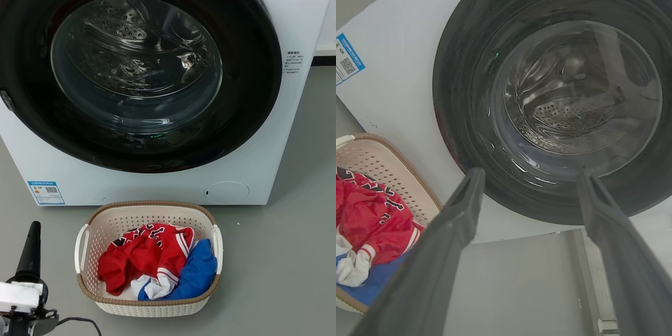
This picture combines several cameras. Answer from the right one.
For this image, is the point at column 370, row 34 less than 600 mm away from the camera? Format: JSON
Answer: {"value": true}
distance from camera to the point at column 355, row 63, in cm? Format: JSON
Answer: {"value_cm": 48.8}
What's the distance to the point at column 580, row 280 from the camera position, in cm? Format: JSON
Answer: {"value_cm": 176.2}
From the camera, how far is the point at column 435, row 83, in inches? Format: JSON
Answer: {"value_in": 16.9}
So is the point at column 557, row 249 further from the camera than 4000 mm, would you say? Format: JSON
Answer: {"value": false}
